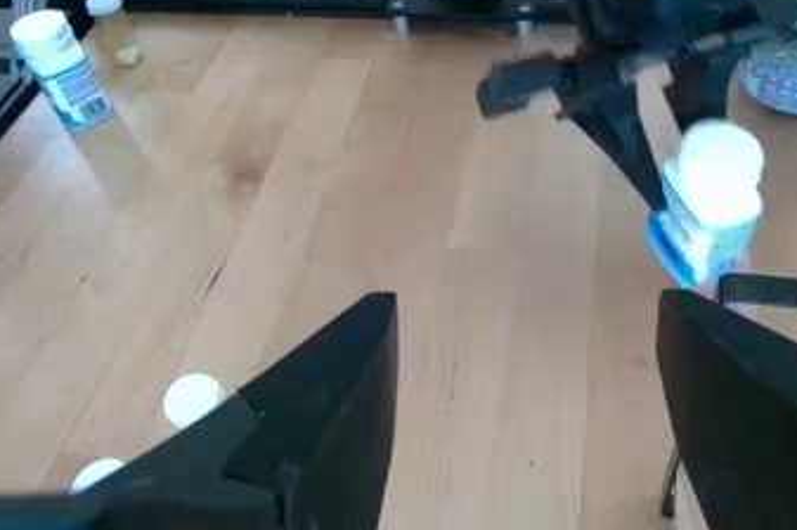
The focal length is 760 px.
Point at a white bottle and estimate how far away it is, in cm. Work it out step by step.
Location: (50, 48)
Edge pixels: (31, 15), (90, 123)
Span in the image = sqrt((90 - 31)^2 + (123 - 15)^2) = 123 px
Physical span ≈ 8.7 cm
Depth = focal length * physical span / span in the image = 760 * 8.7 / 123 = 53.8 cm
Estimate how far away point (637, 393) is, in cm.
40.8
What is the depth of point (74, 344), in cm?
45.8
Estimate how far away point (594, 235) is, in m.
0.487
